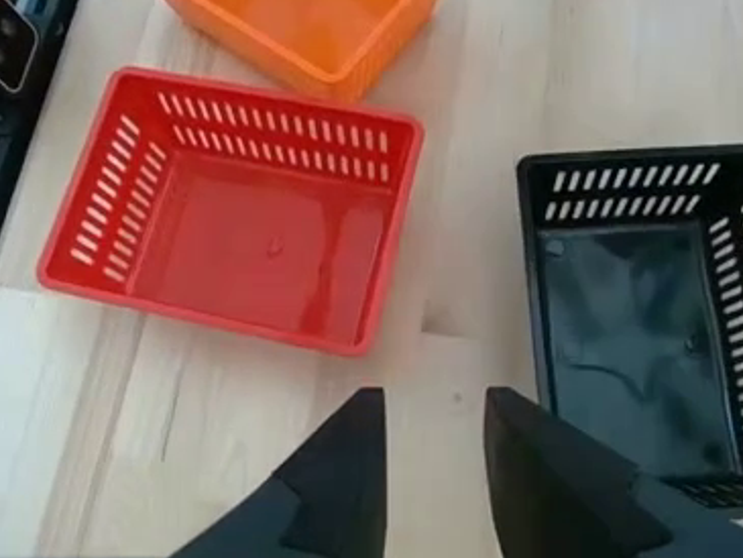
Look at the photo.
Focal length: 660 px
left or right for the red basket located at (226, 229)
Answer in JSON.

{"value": "left"}

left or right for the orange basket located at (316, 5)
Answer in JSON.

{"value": "left"}

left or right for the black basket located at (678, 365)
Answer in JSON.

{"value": "right"}

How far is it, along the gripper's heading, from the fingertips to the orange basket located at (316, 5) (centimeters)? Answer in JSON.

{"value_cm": 33.3}

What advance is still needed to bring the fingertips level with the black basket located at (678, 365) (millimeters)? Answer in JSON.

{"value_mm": 193}

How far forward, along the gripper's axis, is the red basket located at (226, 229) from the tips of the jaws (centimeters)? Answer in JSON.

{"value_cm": 24.8}

